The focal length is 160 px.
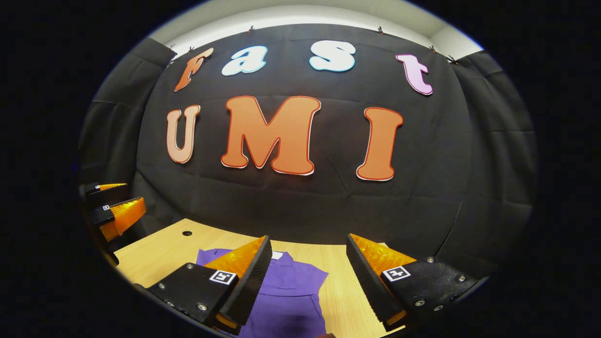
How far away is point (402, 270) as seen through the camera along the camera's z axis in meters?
0.057

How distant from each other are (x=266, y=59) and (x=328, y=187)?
25.86 inches

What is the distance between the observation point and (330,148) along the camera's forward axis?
1.754 ft

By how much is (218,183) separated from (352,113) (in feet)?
2.032

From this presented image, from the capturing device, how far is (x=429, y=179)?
0.528m

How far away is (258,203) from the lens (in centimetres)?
60.8

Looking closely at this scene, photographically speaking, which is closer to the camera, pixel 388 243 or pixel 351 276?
pixel 351 276

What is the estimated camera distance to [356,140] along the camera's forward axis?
0.523 metres

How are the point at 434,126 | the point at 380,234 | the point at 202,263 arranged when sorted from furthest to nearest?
1. the point at 380,234
2. the point at 434,126
3. the point at 202,263

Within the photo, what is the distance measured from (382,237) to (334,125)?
24.72 inches

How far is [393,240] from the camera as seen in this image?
61.5cm

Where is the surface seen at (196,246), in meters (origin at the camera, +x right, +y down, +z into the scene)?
(-0.458, 0.378, 0.491)

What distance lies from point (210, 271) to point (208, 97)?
72.9cm

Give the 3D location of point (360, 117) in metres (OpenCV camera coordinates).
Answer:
(0.214, -0.213, 0.505)

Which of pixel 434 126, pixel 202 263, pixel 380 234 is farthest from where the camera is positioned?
pixel 380 234

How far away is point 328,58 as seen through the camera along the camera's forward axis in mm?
474

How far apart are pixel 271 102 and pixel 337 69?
294mm

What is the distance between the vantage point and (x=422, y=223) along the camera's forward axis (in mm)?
567

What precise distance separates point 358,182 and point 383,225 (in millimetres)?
283

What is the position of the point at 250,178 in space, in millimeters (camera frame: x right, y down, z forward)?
(-194, 39, 581)

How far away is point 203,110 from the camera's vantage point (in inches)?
21.36

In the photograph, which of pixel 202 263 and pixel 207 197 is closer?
pixel 202 263

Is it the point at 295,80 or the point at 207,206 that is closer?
the point at 295,80
